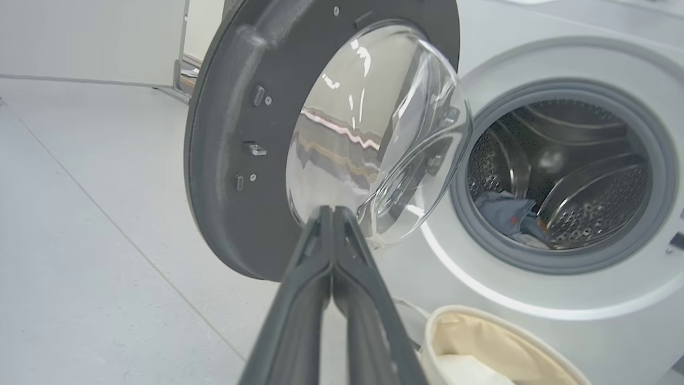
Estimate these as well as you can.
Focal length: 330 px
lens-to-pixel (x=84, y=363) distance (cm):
57.5
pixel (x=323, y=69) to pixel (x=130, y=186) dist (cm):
107.9
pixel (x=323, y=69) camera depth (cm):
30.1
